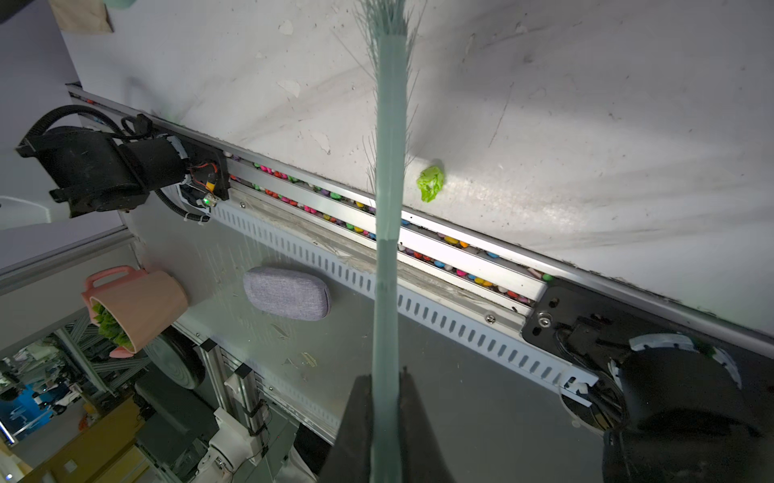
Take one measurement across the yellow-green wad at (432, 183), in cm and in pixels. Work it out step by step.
Actual span ≈ 2.5 cm
Edges: (427, 167), (436, 195)
Apparent span = √((436 - 427)² + (195 - 167)²) = 29 px
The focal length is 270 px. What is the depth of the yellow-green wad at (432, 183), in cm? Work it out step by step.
Distance = focal length · actual span / apparent span = 270 · 2.5 / 29 = 23.3 cm
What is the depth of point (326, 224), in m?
0.339
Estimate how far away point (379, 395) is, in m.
0.080
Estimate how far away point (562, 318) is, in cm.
24.2
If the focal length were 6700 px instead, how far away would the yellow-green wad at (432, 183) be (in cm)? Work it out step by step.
Distance = focal length · actual span / apparent span = 6700 · 2.5 / 29 = 577.6 cm
